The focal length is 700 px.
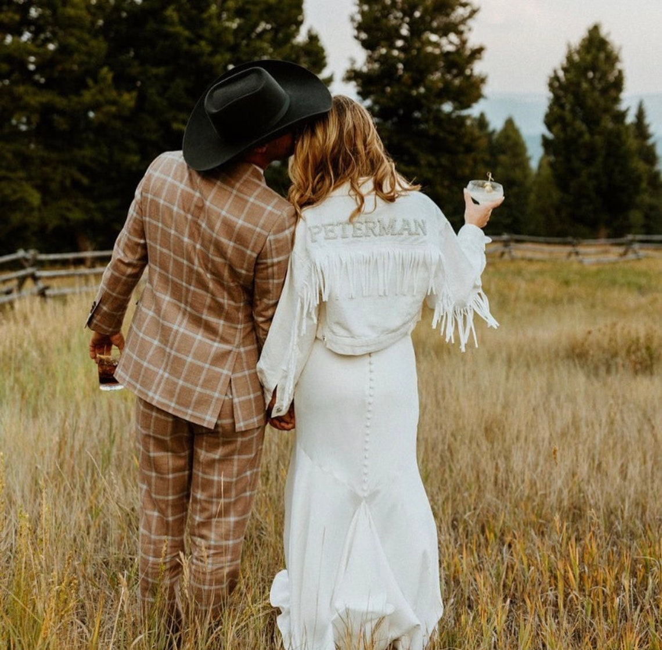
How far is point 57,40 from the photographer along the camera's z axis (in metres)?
20.2

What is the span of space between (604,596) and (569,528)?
55 cm

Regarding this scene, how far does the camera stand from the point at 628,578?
2.73 m

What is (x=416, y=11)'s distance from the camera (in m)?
23.9

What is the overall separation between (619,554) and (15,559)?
98.6 inches

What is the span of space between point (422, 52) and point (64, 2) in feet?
36.9

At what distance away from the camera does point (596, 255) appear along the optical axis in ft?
85.7

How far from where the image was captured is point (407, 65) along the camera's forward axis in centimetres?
2388

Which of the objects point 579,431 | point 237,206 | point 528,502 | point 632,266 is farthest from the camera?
point 632,266

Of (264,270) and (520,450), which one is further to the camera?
(520,450)

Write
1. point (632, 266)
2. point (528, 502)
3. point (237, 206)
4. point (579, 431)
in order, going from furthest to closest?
point (632, 266) > point (579, 431) > point (528, 502) > point (237, 206)

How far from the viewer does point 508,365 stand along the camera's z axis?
6.51m

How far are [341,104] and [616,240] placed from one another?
25.7 metres

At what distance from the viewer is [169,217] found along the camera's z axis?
2086mm

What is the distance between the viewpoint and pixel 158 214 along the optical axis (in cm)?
210

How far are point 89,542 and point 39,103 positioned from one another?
20326mm

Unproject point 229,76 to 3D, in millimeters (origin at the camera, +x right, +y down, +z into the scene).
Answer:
(-306, -744, 2109)

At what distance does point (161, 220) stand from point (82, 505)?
1592mm

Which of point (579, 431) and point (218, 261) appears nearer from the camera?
point (218, 261)

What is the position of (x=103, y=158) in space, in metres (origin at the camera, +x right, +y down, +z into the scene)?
(-6.92, -5.05, 21.38)

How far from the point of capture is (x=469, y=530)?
128 inches

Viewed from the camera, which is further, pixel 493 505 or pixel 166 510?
pixel 493 505

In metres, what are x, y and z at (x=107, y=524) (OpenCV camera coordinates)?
(-1.00, 0.89, 3.14)
